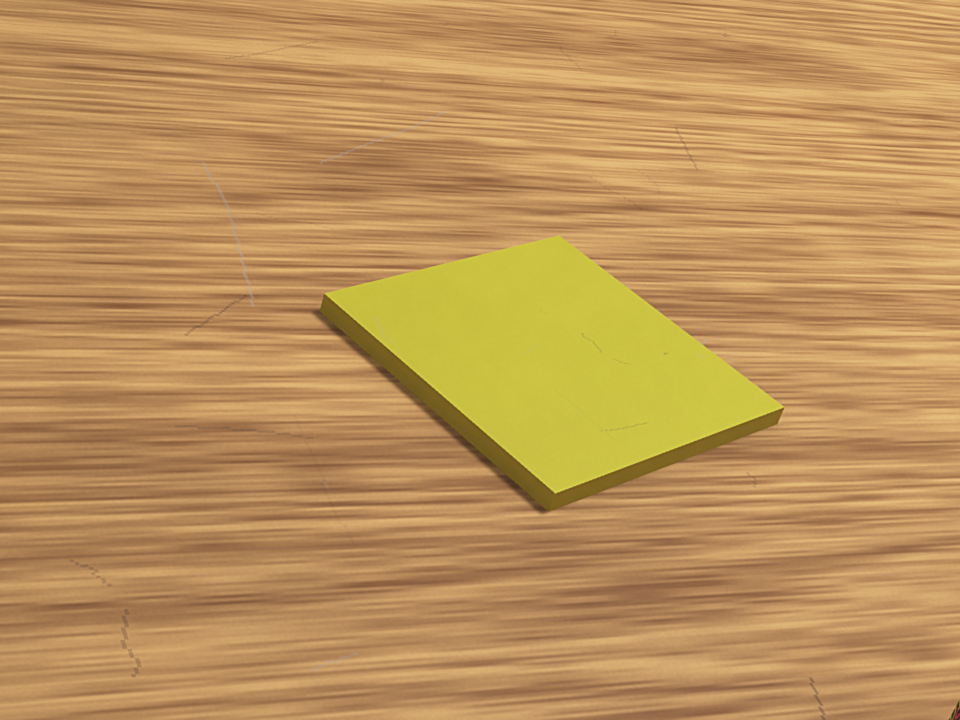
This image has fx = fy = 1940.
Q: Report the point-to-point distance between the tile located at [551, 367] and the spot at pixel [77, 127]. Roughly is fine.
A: 12 cm.
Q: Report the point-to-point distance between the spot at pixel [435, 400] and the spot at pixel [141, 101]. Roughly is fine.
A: 12 cm.
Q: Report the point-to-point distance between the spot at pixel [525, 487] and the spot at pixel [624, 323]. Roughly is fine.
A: 6 cm.
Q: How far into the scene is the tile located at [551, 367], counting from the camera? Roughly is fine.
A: 39 cm.
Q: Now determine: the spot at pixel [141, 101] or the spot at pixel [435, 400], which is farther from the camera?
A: The spot at pixel [141, 101].
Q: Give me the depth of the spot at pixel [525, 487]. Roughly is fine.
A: 36 cm.
